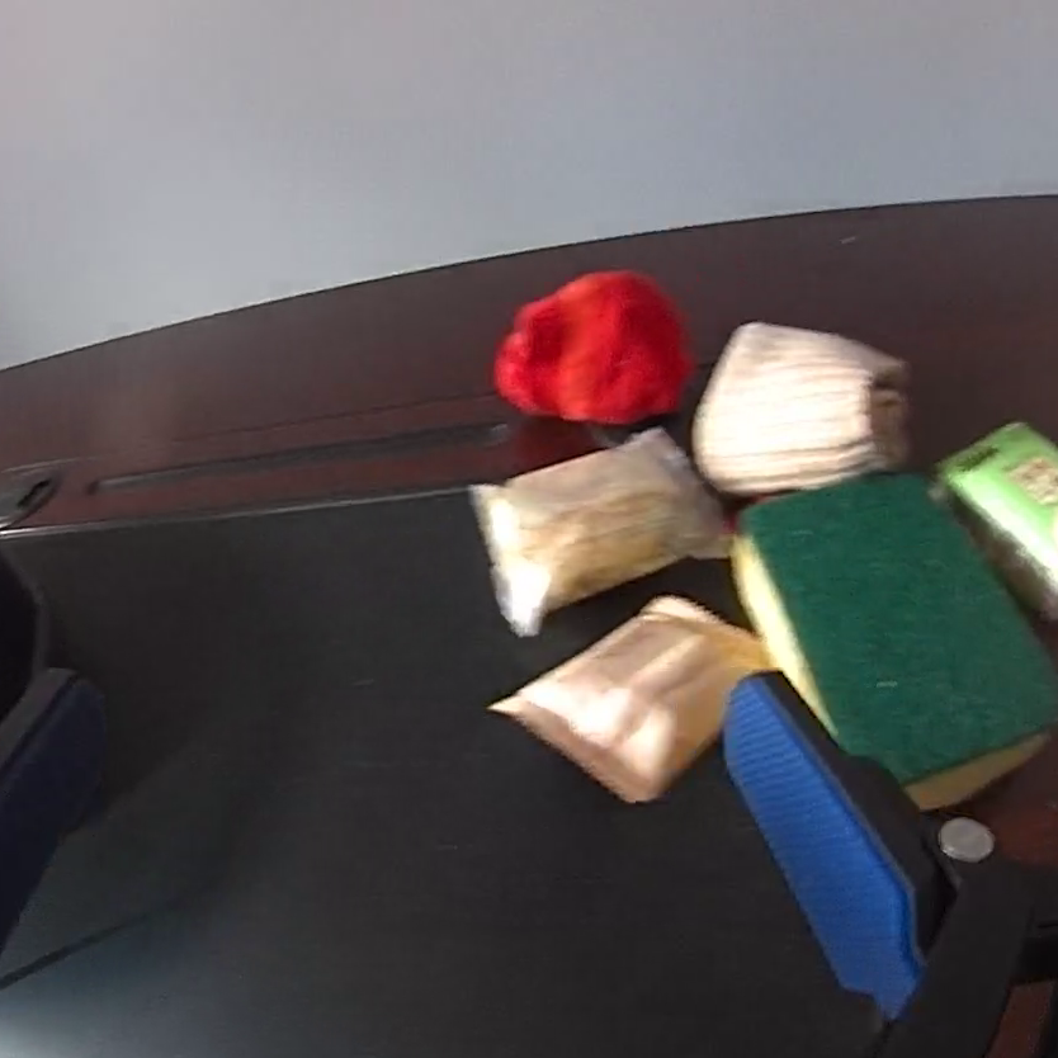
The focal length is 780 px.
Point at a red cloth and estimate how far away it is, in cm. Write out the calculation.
Position in the image: (590, 345)
Opposite edges: (500, 348), (685, 348)
Size in pixels = 685 − 500 = 185 px
Real size ≈ 7.7 cm
Distance = focal length × real size ÷ size in pixels = 780 × 7.7 ÷ 185 = 32.5 cm
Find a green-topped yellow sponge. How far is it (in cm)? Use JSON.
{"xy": [889, 620], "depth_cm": 17.0}
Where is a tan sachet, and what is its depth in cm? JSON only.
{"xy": [634, 695], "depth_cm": 18.7}
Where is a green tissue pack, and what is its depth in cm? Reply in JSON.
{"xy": [1040, 510], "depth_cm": 18.4}
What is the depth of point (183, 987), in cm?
16.3
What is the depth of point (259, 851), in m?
0.197
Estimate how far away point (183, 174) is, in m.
0.520
